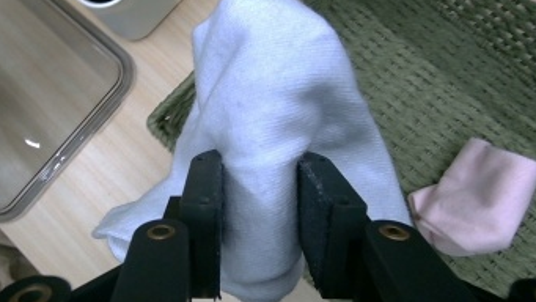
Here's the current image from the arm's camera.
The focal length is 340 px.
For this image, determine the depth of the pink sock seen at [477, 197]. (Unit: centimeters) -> 25.4 cm
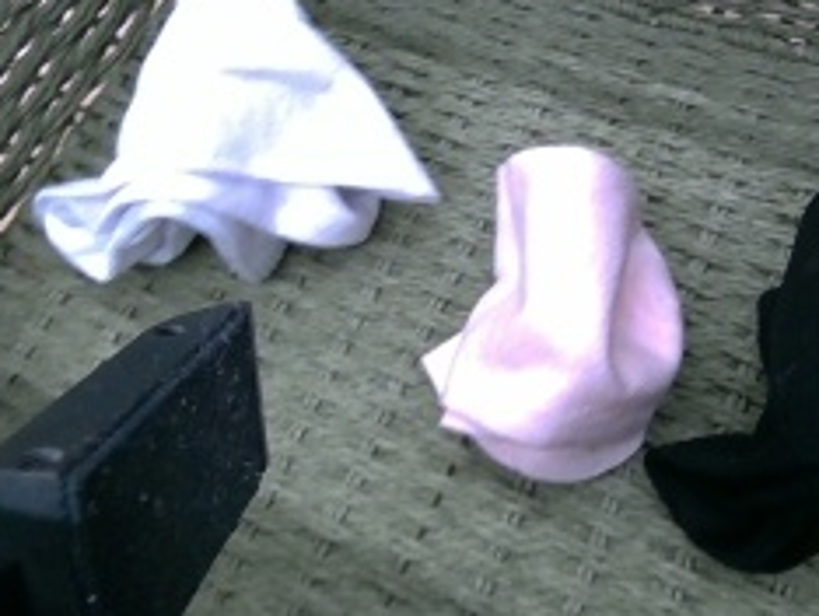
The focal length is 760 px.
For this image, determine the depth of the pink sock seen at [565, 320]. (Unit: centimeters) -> 19.0 cm
